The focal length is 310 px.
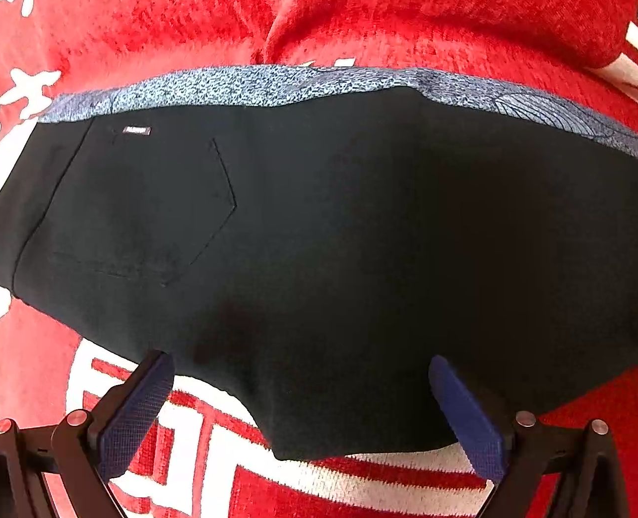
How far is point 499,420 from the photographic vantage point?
6.7 cm

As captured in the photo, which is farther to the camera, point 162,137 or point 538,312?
point 162,137

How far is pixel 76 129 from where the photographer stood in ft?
0.59

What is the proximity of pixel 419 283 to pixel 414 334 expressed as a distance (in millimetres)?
23

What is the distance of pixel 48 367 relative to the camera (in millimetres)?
150

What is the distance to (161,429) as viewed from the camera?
14.2 cm

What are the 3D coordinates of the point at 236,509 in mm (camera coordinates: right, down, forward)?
(-44, 143, 125)

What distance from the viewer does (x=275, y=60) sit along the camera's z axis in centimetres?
24.2

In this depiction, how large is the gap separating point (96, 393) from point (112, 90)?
233mm

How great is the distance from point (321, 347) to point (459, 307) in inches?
2.63

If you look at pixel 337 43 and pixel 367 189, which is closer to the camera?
pixel 367 189

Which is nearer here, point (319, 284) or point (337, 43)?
point (319, 284)

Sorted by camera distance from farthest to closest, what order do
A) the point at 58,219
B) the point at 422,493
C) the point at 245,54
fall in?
the point at 245,54 → the point at 58,219 → the point at 422,493

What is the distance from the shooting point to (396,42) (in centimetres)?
21.3

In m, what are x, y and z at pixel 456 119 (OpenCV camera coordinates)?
(0.081, -0.081, 0.151)

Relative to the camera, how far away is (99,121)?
0.18m

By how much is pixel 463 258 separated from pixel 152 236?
6.72 inches

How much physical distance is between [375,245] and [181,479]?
17.4 cm

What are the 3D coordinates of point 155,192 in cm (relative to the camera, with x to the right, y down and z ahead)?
(-10.5, -4.3, 17.2)

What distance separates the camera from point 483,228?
137mm

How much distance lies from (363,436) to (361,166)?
0.437 ft

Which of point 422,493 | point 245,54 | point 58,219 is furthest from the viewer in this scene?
point 245,54

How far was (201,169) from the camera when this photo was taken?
175 millimetres
